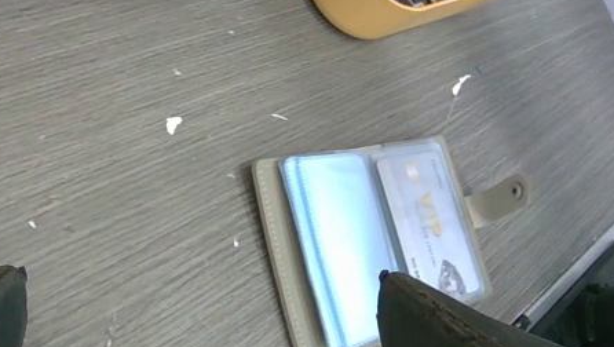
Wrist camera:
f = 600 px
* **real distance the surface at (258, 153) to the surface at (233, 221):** 1.6 inches
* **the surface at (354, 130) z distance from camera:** 13.9 inches
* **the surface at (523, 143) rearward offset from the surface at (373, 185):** 5.2 inches
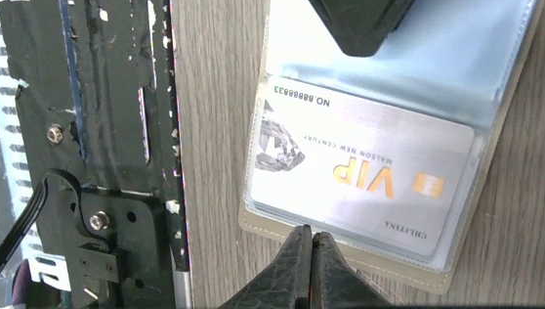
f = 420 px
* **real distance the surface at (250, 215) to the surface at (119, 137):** 3.3 inches
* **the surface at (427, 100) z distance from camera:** 6.2 inches
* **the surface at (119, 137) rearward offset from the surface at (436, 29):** 3.4 inches
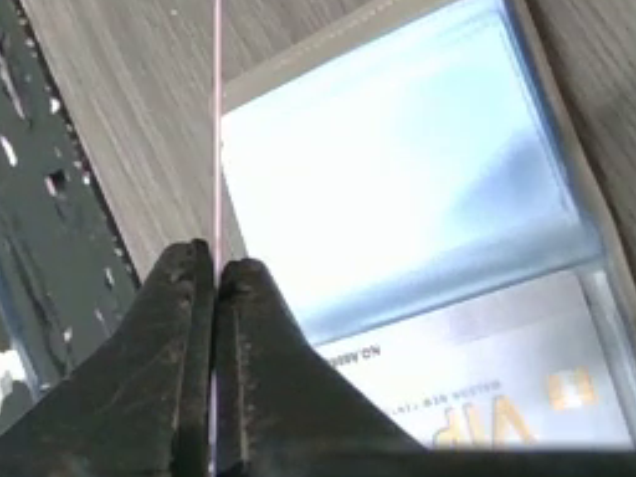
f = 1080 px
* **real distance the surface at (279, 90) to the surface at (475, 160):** 2.5 inches
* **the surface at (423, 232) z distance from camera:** 10.8 inches
